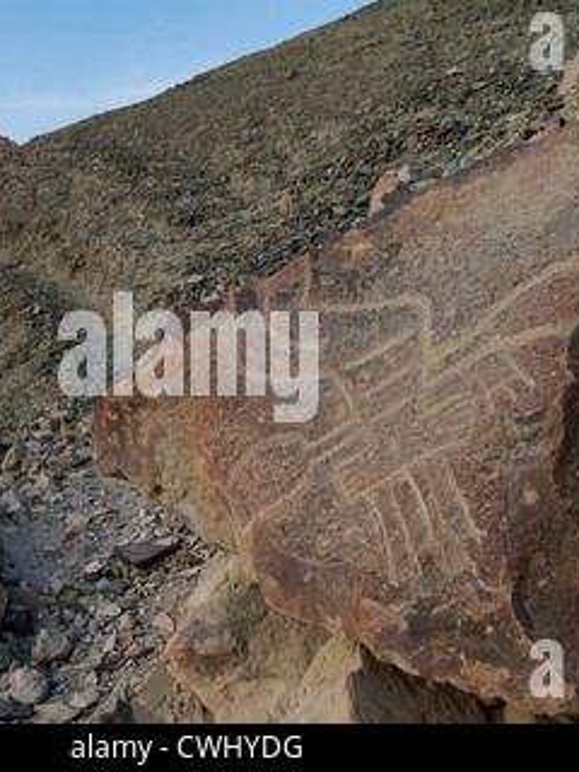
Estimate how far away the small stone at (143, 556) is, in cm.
388.4
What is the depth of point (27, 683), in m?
3.209
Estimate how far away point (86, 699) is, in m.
3.156
